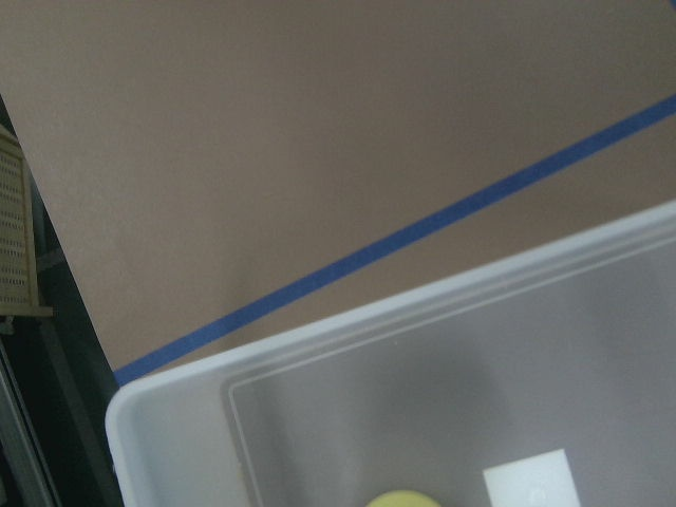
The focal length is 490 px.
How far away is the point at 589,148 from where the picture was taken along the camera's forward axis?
28.5 cm

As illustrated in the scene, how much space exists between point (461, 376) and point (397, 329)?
0.142 feet

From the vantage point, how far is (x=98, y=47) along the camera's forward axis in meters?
0.317

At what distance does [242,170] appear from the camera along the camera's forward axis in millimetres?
299

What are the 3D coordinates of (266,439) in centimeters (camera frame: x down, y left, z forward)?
(10.3, 4.0, 27.6)

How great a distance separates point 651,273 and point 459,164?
0.121 metres

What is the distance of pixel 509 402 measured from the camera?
26.8cm

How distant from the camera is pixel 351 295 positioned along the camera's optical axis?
11.22 inches

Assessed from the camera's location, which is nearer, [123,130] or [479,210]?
[479,210]

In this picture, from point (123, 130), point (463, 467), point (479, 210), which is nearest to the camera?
point (463, 467)

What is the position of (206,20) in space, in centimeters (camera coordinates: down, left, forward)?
(-15.0, 8.4, 31.3)

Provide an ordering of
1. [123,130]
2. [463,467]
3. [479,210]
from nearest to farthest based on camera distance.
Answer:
1. [463,467]
2. [479,210]
3. [123,130]

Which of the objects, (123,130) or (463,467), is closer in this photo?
(463,467)

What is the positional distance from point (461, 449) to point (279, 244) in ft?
0.502

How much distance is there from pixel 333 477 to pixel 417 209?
158 mm

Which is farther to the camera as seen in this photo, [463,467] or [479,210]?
[479,210]

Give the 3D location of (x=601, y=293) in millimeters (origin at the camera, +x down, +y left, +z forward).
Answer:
(20, -146, 273)

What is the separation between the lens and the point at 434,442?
0.881 ft

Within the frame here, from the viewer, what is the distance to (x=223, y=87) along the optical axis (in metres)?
0.307

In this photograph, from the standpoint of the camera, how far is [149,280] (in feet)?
0.967

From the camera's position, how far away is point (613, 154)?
0.284 meters

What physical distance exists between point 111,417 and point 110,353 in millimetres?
121

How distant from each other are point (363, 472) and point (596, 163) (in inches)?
8.66
